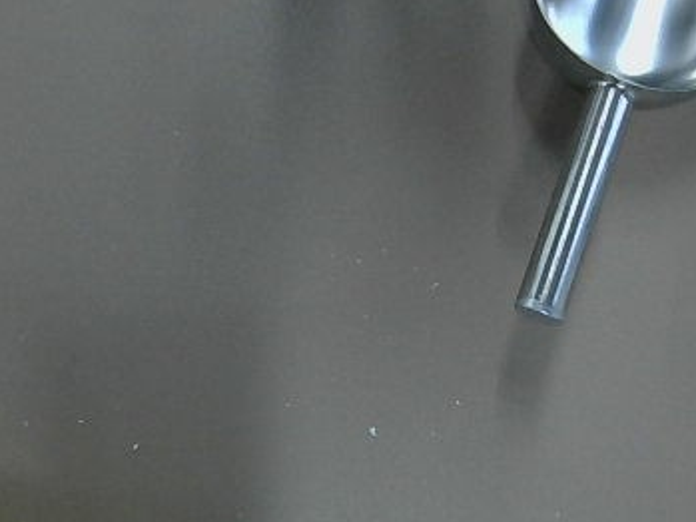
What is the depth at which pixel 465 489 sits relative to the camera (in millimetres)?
378

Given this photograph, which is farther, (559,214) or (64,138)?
(64,138)

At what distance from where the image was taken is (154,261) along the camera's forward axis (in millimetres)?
387

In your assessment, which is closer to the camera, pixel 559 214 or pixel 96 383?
pixel 559 214

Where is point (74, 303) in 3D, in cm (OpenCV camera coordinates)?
(-11.3, 1.8, 38.6)

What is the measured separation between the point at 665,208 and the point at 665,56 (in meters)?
0.064

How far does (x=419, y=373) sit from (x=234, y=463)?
0.084 meters

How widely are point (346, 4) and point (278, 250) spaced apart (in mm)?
110

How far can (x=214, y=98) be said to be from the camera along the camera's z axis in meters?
0.392

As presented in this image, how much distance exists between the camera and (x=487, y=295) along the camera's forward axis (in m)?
0.384

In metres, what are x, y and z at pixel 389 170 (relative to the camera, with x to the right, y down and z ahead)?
(0.018, -0.038, 0.389)

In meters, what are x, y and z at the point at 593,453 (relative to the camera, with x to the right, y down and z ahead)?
(0.101, 0.080, 0.379)

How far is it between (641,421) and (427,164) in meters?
0.139

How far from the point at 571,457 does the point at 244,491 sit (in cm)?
13.5

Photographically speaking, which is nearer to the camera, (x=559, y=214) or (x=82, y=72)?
(x=559, y=214)

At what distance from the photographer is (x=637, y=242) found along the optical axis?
385 millimetres

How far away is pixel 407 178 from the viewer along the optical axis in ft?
1.275

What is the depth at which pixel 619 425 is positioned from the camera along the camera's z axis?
37.9 cm

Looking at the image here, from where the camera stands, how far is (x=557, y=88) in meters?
0.391

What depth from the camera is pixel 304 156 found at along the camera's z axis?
39.0cm

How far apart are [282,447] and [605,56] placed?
0.672 ft
